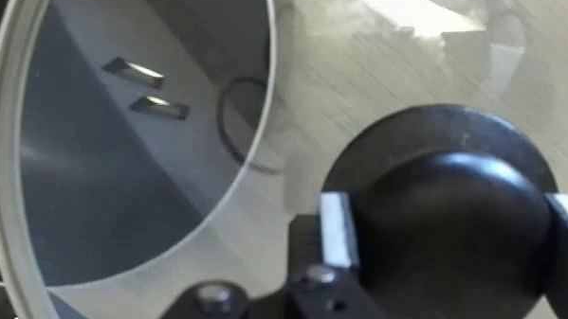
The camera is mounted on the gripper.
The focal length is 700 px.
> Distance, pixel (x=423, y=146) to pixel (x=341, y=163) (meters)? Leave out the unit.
0.023
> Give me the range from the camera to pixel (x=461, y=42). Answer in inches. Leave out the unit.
14.7
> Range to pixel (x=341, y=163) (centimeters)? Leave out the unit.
17.5
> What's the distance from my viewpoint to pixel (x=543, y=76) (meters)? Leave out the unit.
0.375
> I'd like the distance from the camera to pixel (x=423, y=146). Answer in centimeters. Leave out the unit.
16.2
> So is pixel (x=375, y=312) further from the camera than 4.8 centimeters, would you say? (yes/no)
Yes.
